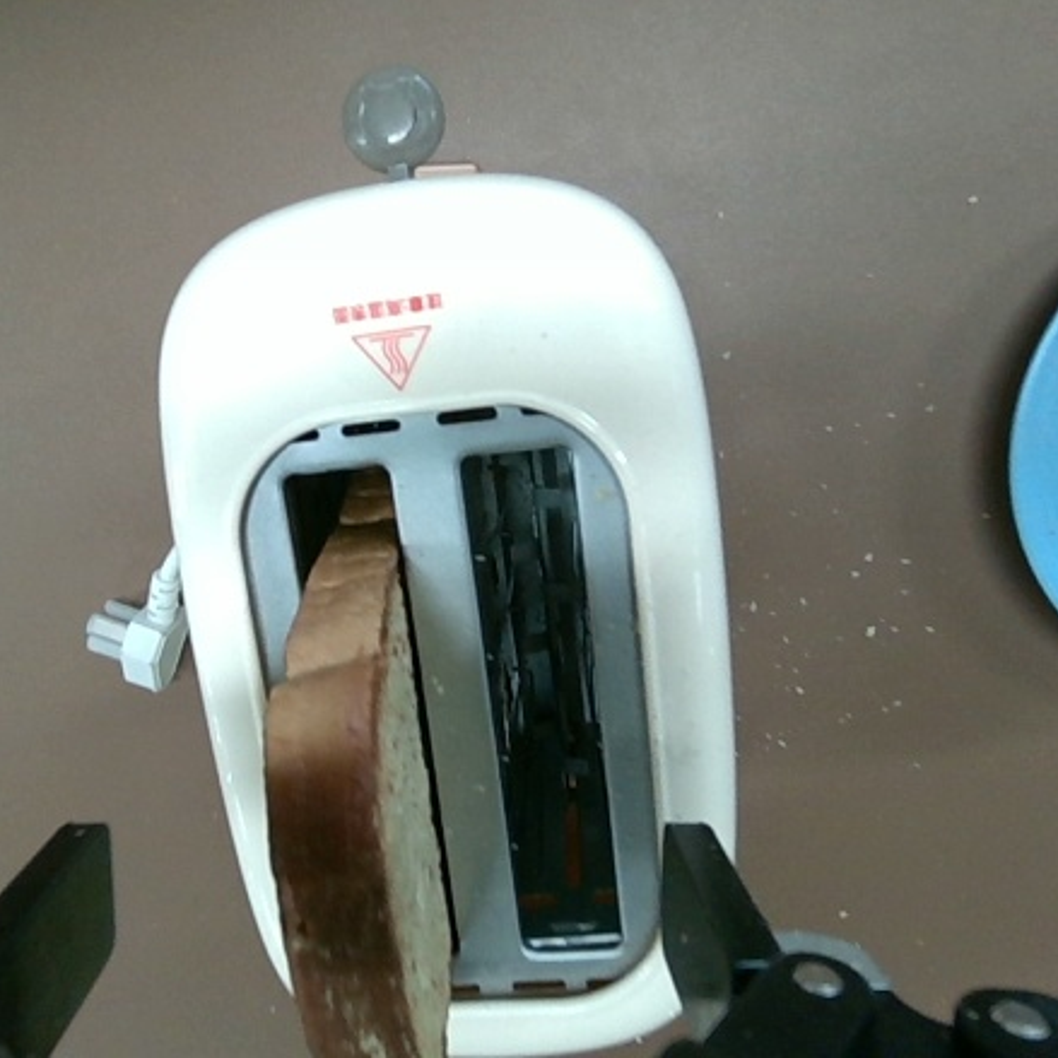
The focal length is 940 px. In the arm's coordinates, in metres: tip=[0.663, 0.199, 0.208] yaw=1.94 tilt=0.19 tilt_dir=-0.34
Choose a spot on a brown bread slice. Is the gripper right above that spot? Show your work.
Brown bread slice: pixel (365, 818)
Going straight down, the gripper lands at: (390, 843)
Error right in the image ≈ -0.002 m
Error up in the image ≈ 0.011 m
Image right, in the arm's axes = (cos(yaw), sin(yaw)) = (cos(1.94), sin(1.94)) = (-0.361, 0.933)
Image up, in the arm's axes = (-sin(yaw), cos(yaw)) = (-0.933, -0.361)
Move = error right * image right + error up * image up = -0.002 * (-0.361, 0.933) + 0.011 * (-0.933, -0.361) = (-0.010, -0.006) m
Goal = tip + move = (0.663, 0.199) + (-0.010, -0.006) = (0.653, 0.193) m
Distance to move = sqrt((-0.010)^2 + (-0.006)^2) = 0.012 m
Lined up (within 0.02 m)? 0.012 < 0.02, so yes
